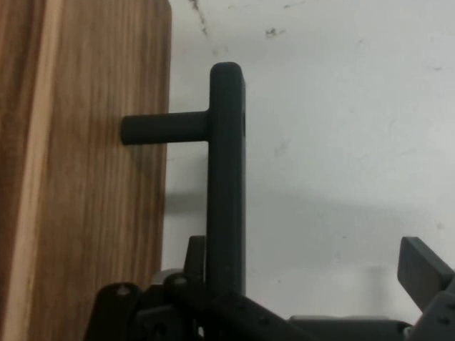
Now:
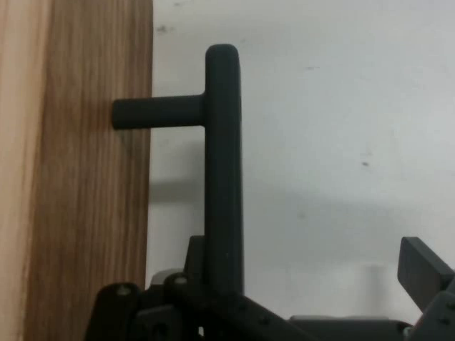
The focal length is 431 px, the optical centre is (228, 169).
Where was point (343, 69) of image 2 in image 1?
out of view
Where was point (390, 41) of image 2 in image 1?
out of view
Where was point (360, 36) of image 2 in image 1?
out of view
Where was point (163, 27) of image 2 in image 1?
[274, 29]
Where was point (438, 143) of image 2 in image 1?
out of view
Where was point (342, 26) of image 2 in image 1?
out of view
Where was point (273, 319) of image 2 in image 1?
on the gripper
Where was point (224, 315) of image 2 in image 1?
on the gripper
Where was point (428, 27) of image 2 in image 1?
out of view
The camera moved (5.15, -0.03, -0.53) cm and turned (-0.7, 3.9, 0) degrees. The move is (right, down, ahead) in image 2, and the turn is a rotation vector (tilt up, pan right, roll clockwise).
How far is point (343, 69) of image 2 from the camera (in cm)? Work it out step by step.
Match in image 1: out of view, so can't triangulate
Estimated depth ≈ 25.3 cm
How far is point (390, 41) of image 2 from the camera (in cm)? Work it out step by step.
Match in image 1: out of view, so can't triangulate
Estimated depth ≈ 25.3 cm
